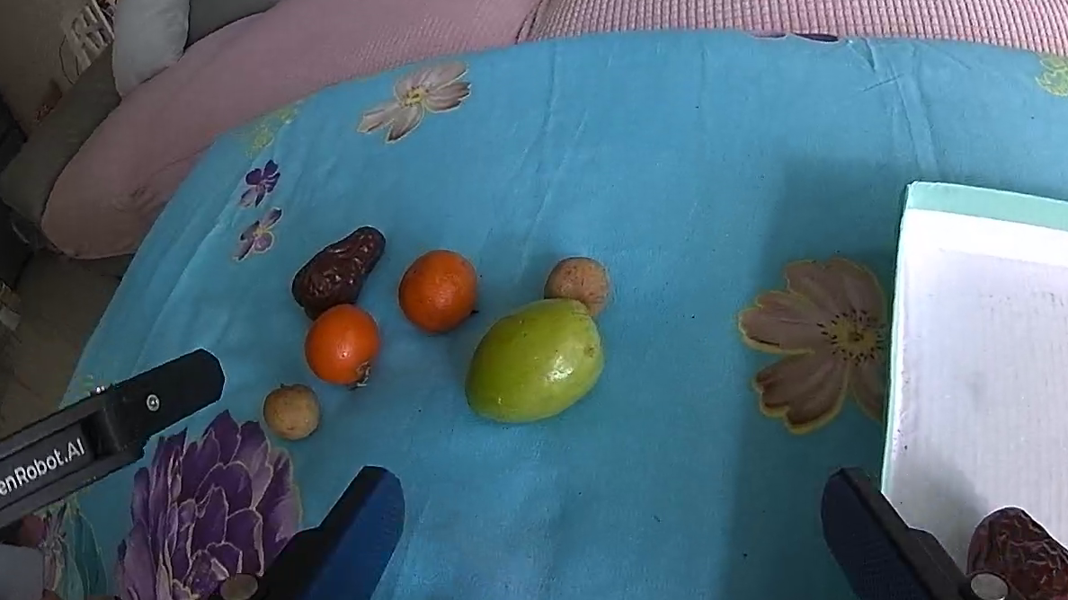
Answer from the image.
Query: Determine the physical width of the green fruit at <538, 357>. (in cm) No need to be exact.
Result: 5
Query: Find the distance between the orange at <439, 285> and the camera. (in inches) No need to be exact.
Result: 9
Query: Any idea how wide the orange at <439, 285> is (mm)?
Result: 35
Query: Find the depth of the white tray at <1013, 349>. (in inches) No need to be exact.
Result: 6
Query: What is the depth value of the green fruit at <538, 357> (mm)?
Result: 180
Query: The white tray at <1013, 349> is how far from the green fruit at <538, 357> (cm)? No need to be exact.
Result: 17
